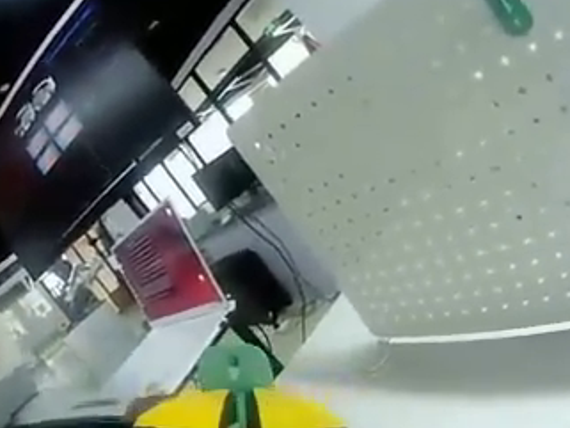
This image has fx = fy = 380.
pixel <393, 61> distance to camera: 286 millimeters
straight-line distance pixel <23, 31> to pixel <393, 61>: 2772 millimeters
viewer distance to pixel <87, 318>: 3968 millimeters
